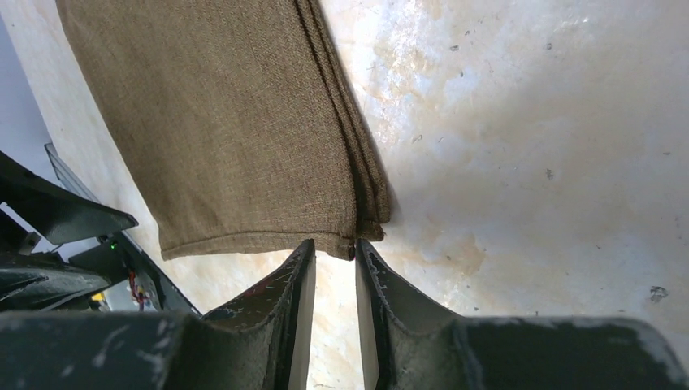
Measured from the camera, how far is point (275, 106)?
0.168 metres

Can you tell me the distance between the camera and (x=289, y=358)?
0.081 metres

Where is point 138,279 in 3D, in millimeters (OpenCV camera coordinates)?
(-302, 121, 509)

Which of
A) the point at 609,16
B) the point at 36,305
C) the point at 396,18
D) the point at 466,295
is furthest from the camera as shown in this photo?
the point at 36,305

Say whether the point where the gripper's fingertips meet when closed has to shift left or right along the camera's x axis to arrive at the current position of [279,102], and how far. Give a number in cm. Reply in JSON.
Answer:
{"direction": "left", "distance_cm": 2.7}

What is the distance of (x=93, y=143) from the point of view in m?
0.425

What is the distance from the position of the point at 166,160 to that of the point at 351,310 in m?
0.182

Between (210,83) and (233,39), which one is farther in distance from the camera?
(210,83)

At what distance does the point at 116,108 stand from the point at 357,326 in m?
0.252

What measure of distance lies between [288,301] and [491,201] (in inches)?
3.08

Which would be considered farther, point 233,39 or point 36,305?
point 36,305

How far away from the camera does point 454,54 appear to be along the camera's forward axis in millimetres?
111

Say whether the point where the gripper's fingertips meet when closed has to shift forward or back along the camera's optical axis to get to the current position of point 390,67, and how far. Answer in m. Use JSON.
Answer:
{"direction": "back", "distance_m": 0.022}

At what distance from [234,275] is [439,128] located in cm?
23.2

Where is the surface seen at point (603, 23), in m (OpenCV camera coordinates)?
(0.063, -0.042, 0.085)

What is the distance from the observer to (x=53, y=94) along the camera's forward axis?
46.3 cm

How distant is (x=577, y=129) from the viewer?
0.318ft

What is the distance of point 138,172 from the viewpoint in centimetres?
29.8

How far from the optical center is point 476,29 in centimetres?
10.4

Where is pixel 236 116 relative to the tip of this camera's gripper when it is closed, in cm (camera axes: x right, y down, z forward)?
(-5.6, -6.5, 4.3)

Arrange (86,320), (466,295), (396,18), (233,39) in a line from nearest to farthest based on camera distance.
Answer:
1. (86,320)
2. (396,18)
3. (466,295)
4. (233,39)

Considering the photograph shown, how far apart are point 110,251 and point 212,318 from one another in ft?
1.724

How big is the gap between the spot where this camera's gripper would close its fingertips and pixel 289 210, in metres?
0.051

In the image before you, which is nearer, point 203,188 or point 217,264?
point 203,188

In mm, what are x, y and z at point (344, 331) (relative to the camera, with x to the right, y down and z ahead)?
(0, 83, 217)

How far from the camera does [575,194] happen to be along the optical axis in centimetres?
10.3

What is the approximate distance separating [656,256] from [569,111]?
0.153 ft
